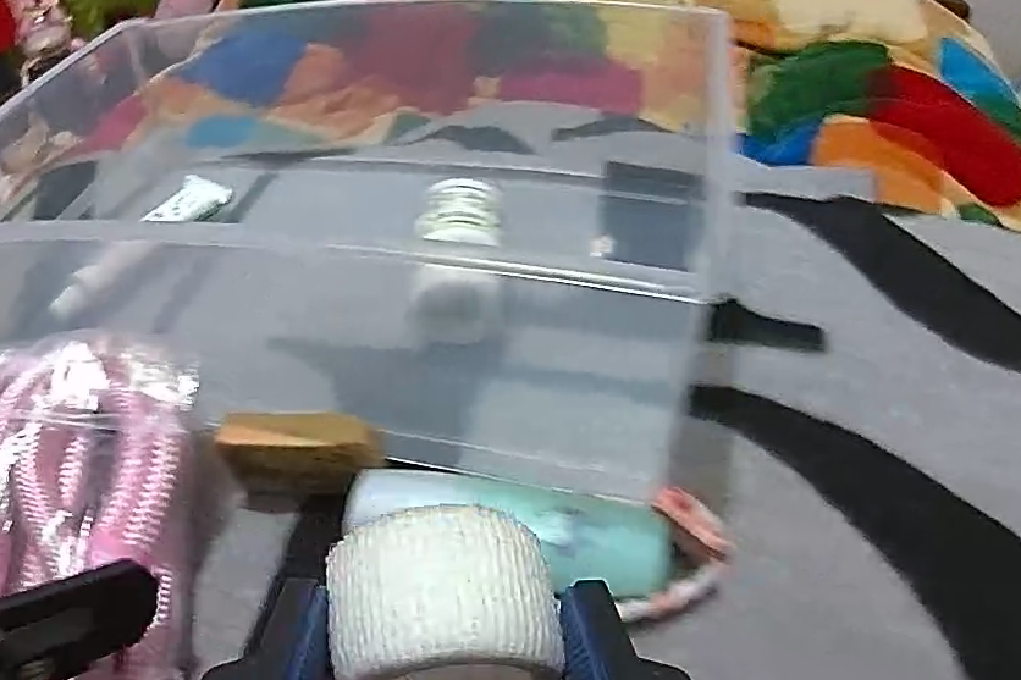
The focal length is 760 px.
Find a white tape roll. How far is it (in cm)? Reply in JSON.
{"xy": [442, 602], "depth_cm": 10.6}
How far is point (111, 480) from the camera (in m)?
0.175
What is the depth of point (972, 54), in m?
0.560
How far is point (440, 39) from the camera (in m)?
0.252
